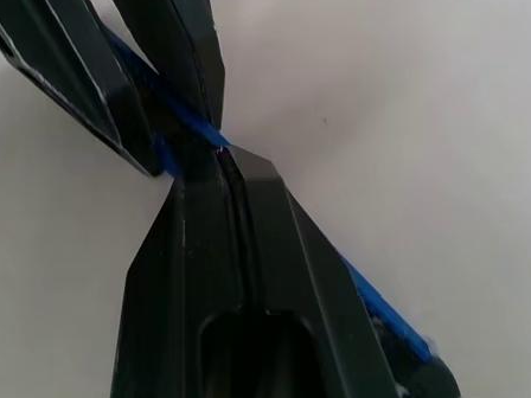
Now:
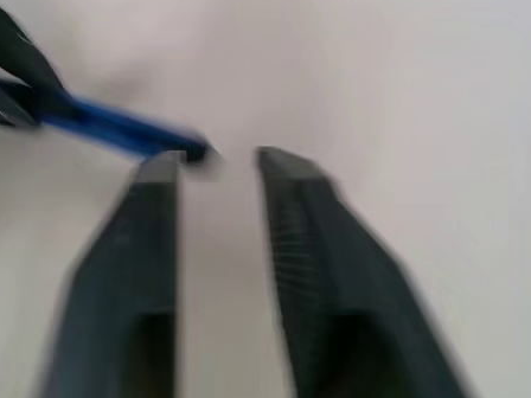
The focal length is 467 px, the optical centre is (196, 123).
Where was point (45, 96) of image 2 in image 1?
moved
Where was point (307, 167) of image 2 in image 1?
on the gripper
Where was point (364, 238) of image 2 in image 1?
on the gripper
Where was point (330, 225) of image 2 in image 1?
on the gripper
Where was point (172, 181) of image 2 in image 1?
on the gripper
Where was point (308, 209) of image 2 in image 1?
on the gripper
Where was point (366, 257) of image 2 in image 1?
on the gripper
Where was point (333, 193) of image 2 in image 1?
on the gripper
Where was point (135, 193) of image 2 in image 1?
on the gripper
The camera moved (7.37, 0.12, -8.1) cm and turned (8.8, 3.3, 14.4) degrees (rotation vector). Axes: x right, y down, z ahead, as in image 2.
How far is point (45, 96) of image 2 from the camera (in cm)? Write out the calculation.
Match in image 1: it moved, so can't triangulate
Depth by eye ≈ 17.2 cm
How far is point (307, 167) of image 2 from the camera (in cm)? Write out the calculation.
Match in image 1: it moves with the camera, so can't triangulate
Depth by eye ≈ 8.5 cm
